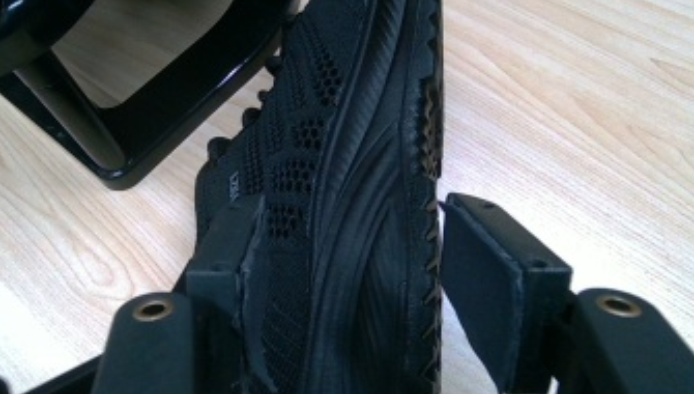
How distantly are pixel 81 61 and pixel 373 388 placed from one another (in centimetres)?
27.2

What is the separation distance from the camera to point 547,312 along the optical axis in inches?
2.93

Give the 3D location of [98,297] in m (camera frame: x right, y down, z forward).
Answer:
(-0.120, 0.049, 0.209)

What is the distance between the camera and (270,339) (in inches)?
5.47

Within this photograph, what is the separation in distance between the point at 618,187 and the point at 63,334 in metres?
0.284

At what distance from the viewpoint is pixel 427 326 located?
12.3 cm

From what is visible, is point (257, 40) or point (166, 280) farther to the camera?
point (257, 40)

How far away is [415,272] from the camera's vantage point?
0.128 m

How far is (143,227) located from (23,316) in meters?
0.068

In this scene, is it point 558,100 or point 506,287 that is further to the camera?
point 558,100

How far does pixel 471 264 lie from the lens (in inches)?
3.50

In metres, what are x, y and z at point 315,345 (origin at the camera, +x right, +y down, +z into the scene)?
(-0.009, 0.043, 0.130)

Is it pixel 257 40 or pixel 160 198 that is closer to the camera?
pixel 160 198

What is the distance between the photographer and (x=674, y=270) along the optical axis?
8.72 inches

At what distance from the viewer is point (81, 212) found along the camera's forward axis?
0.229 meters

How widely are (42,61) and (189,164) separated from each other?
0.091 m

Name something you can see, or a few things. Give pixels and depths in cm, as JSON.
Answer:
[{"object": "glossy black stand", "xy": [119, 104], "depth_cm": 24.5}]

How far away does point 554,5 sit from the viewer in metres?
0.302
